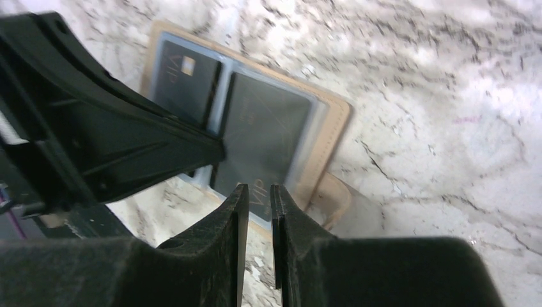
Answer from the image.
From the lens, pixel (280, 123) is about 17 cm away.
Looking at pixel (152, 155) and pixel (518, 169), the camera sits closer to pixel (518, 169).
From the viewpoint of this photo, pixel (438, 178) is 14 cm away.
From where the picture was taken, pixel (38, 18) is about 13 cm away.
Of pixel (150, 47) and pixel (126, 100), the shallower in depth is pixel (126, 100).
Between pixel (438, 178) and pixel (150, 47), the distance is 22 cm.
